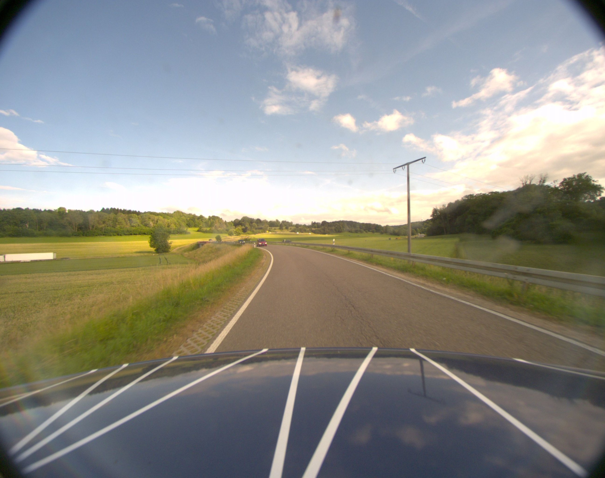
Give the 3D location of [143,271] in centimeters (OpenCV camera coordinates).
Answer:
(-3278, 608, 4356)

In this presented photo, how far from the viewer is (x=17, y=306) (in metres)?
17.8

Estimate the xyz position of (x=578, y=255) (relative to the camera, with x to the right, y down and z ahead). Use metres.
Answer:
(59.38, 3.04, 45.95)

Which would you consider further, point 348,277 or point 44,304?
point 44,304

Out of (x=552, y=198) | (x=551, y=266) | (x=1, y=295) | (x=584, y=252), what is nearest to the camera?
(x=1, y=295)

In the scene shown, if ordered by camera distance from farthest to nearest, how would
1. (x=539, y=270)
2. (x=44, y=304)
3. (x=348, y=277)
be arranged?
(x=539, y=270)
(x=44, y=304)
(x=348, y=277)

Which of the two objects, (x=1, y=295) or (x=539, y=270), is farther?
(x=539, y=270)

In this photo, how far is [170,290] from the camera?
21.4 ft

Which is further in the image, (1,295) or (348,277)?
(1,295)

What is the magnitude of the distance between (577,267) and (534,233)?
204ft

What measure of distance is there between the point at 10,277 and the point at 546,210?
5753 inches

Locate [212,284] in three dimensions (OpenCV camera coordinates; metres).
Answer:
(-3.77, 1.80, 8.82)

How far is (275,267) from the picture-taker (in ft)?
42.5

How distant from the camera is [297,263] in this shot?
1411cm

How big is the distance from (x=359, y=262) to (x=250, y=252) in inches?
669

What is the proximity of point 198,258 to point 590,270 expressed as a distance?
289 feet

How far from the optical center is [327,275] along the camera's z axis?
9143mm

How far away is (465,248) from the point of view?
78349mm

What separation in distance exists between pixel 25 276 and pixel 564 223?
476 feet

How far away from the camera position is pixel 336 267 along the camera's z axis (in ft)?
37.7

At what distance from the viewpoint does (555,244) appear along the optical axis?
72725mm

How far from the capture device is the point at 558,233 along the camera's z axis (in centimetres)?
7223

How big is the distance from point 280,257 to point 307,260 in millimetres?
4126
